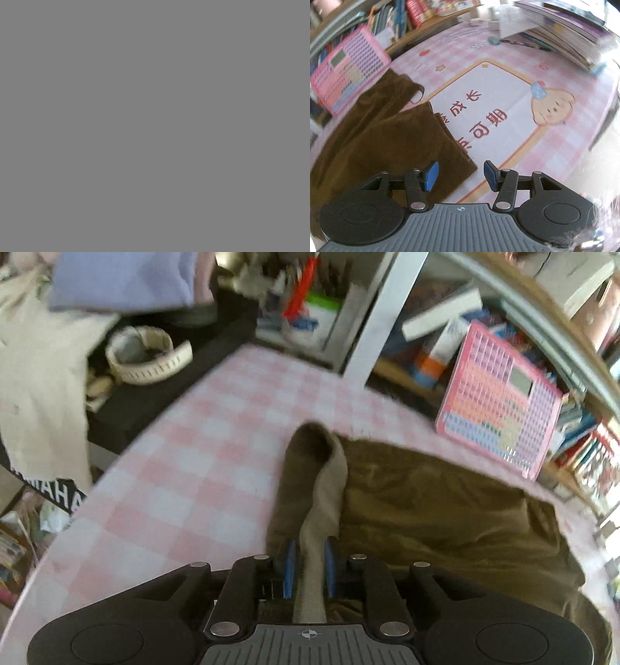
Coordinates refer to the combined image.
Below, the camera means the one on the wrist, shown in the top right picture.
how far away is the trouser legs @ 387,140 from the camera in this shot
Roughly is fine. Approximately 0.20 m.
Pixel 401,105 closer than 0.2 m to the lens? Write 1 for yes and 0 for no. 0
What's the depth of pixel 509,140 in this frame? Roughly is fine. Approximately 0.20 m.
